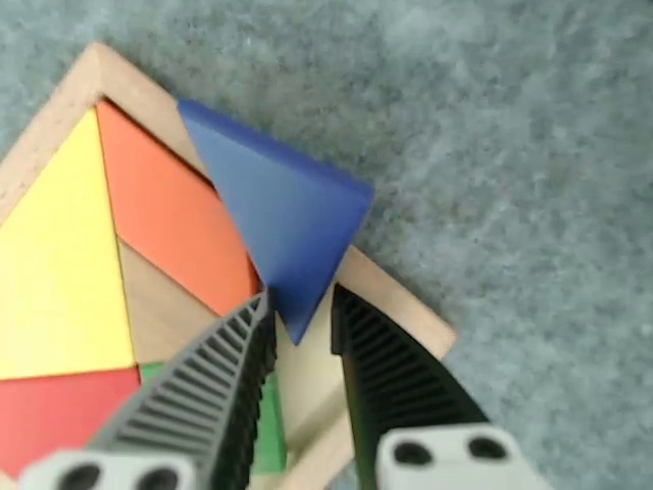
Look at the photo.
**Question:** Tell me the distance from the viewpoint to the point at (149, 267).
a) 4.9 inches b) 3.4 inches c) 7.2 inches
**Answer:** a) 4.9 inches

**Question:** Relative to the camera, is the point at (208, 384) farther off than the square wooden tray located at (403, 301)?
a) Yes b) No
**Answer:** b) No

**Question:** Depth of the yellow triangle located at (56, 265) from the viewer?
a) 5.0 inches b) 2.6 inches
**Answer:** a) 5.0 inches

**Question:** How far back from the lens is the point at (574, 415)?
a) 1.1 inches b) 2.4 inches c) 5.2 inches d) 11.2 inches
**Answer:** c) 5.2 inches

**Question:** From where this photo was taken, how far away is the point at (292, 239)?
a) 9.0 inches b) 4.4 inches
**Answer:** b) 4.4 inches

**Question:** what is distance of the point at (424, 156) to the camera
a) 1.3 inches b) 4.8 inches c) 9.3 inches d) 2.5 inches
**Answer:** b) 4.8 inches

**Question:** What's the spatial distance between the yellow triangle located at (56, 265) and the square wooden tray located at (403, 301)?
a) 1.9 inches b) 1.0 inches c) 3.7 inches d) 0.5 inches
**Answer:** c) 3.7 inches

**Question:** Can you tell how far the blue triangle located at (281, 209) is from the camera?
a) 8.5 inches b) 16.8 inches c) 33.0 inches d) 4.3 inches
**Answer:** d) 4.3 inches

